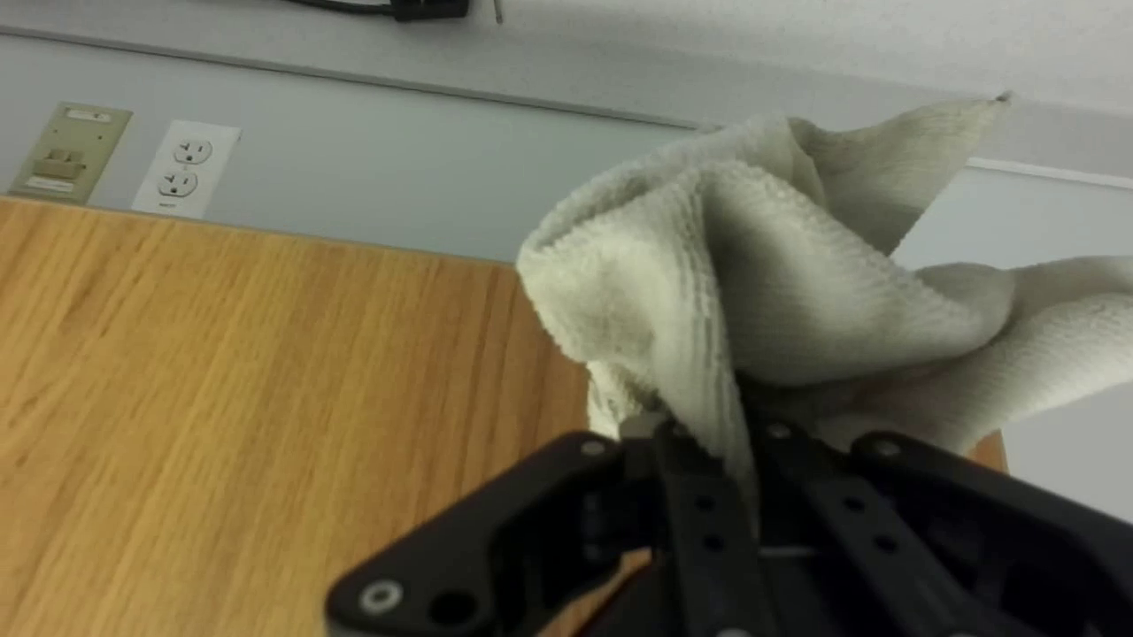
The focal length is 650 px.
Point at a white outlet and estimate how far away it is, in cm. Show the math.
Location: (190, 160)
Endpoints: (155, 155), (218, 183)
Size in pixels = sqrt((218 - 155)^2 + (183 - 155)^2) = 69 px
True size ≈ 7.1 cm
Depth = focal length * true size / size in pixels = 650 * 7.1 / 69 = 66.9 cm
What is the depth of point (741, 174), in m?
0.13
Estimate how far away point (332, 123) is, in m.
0.68
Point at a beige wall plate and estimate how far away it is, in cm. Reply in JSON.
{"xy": [60, 171], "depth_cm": 63.1}
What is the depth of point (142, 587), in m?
0.15
